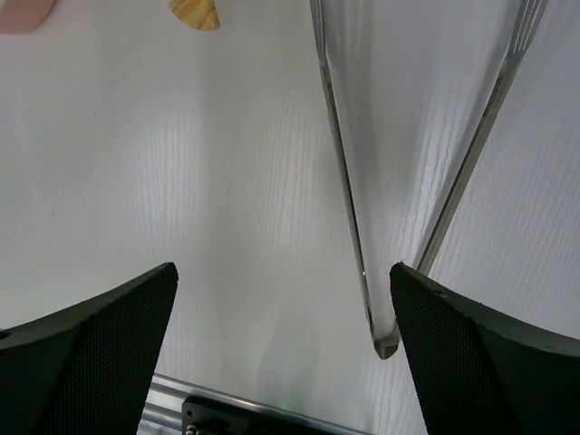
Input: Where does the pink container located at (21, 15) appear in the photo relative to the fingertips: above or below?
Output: Above.
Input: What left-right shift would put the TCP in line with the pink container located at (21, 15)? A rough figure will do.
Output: Left: 0.19 metres.
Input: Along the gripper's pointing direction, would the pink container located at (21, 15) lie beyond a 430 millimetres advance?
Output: No.
